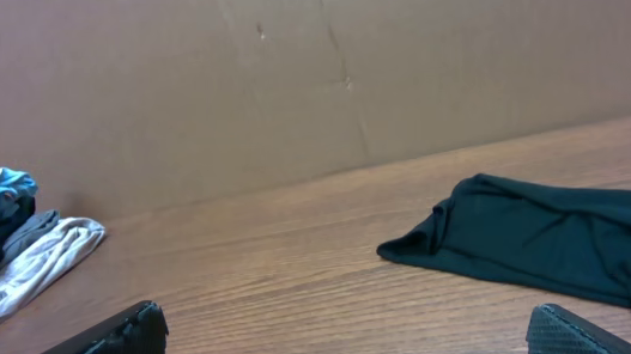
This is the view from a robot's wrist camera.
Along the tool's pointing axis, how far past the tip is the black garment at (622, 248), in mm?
About 188 mm.
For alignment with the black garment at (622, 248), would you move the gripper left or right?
Right, judging by the image.
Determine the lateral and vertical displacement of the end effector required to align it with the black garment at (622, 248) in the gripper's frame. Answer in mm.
The gripper should go 220 mm to the right and 106 mm down.
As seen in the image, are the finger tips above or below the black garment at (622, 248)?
In the image, the finger tips are below the black garment at (622, 248).
